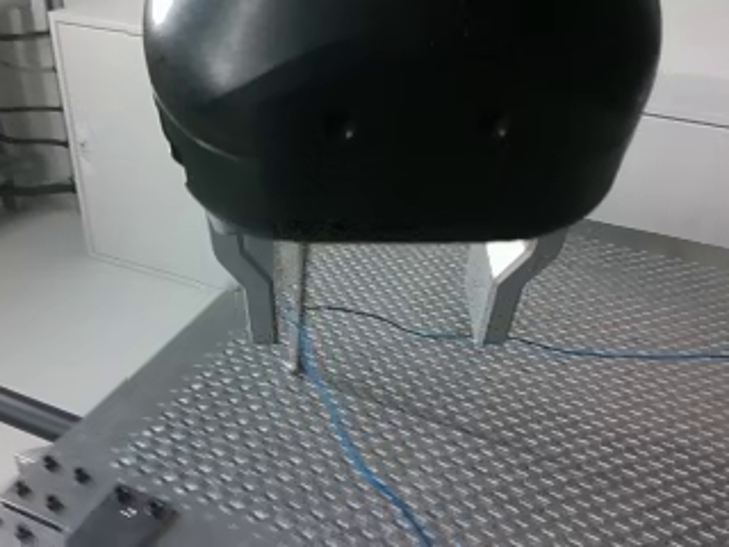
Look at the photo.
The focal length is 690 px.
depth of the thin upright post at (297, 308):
0.613 metres
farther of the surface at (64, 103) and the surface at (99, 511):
the surface at (64, 103)
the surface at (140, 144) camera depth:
1.796 metres
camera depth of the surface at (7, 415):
0.615 metres
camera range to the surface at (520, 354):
0.704 metres
